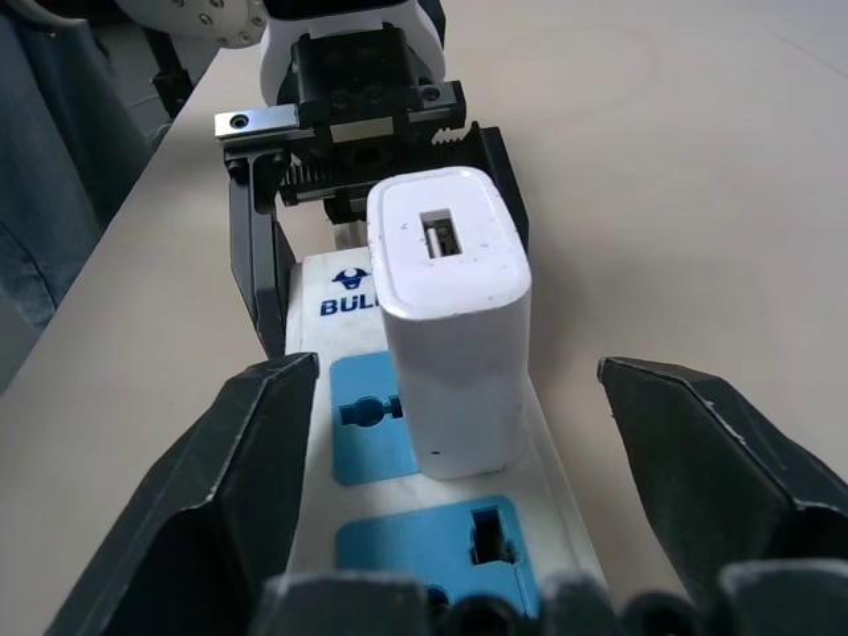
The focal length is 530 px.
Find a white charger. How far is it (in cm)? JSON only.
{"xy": [448, 259], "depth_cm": 8.5}
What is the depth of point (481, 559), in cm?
9.4
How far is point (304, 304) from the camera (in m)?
0.139
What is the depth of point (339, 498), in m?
0.097
